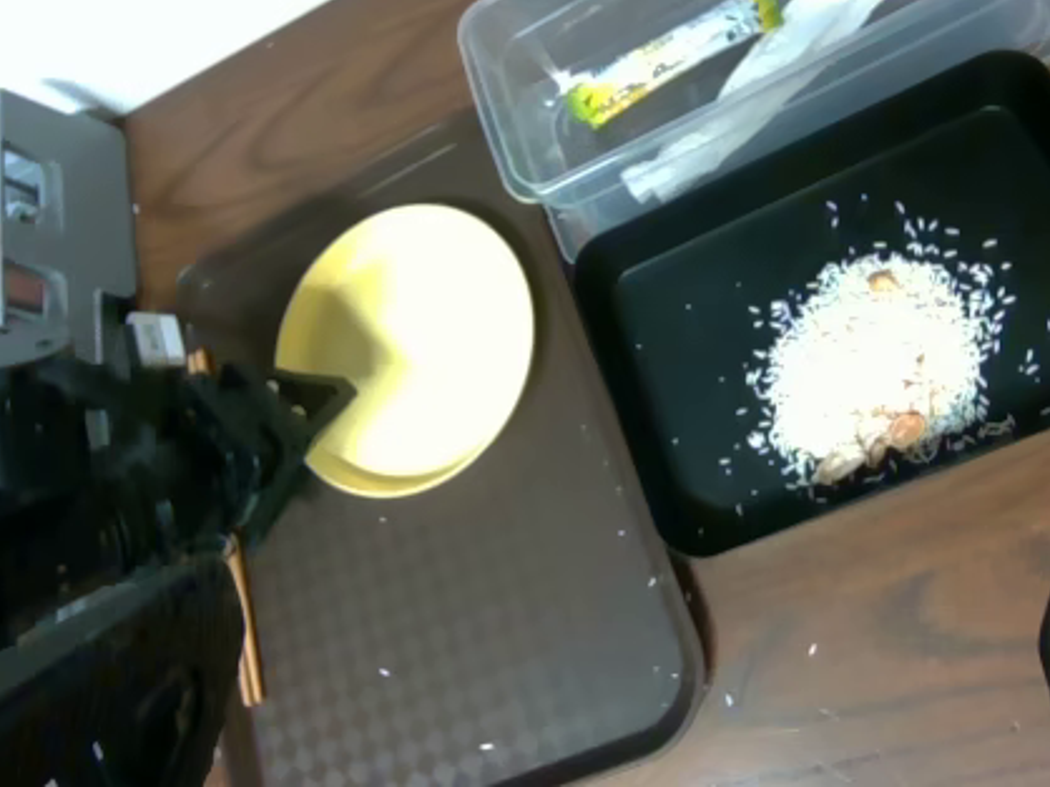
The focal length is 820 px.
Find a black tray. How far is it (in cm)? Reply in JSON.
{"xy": [970, 149], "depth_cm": 44.6}
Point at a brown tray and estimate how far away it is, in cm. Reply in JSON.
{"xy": [483, 660], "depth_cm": 46.0}
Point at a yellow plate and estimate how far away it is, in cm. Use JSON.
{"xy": [405, 320], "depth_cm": 53.3}
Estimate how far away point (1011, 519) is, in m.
0.396
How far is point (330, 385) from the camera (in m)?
0.481
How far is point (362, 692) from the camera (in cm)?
47.8
